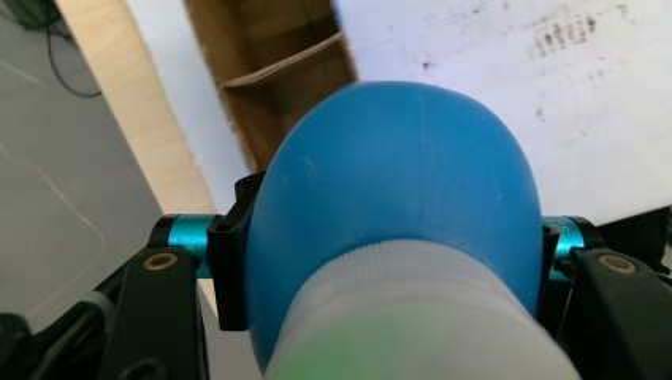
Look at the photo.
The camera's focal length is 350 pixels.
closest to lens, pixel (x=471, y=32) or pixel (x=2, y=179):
pixel (x=471, y=32)
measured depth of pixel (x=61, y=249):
1.28 m
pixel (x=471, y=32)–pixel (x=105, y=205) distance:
1.31 m
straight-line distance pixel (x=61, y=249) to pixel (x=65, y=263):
0.06 m
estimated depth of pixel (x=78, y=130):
1.16 m
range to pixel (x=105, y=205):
1.23 m
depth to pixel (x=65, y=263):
1.30 m
